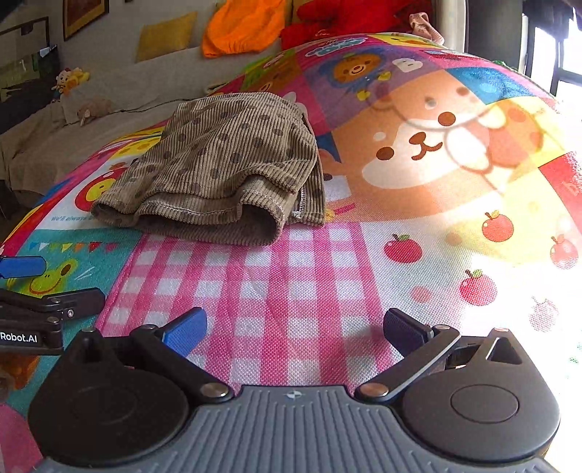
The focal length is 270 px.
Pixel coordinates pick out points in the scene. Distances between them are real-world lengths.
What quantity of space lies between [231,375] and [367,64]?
44.2 centimetres

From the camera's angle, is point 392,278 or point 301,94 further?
point 301,94

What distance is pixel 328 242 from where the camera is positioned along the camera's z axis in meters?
0.205

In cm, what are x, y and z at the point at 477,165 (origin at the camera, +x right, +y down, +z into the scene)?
(17.8, -7.9, 21.1)

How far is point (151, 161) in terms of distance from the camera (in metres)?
0.254

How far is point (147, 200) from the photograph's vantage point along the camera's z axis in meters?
0.202

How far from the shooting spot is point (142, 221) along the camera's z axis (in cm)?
21.8

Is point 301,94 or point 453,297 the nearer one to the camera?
point 453,297

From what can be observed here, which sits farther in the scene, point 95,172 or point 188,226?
point 95,172

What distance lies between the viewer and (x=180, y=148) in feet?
0.835

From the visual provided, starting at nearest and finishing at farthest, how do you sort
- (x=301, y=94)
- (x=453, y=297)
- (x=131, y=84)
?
(x=453, y=297)
(x=301, y=94)
(x=131, y=84)

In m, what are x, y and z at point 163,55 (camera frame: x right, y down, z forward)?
(-0.702, -1.027, 1.057)

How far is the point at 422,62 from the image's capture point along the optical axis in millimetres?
293

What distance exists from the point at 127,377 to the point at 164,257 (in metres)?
0.154

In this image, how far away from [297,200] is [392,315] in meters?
0.127

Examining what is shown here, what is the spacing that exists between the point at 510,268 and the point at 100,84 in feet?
6.615

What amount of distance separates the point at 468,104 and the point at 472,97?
16 mm

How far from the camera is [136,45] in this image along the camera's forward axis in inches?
43.45

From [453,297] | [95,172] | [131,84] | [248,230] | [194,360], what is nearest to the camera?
[194,360]

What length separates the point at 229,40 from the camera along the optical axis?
86.1 centimetres

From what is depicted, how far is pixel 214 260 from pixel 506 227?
0.235 meters

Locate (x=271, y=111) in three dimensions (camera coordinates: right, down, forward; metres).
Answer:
(-0.023, -0.138, 0.252)

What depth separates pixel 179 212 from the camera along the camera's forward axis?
19.8cm
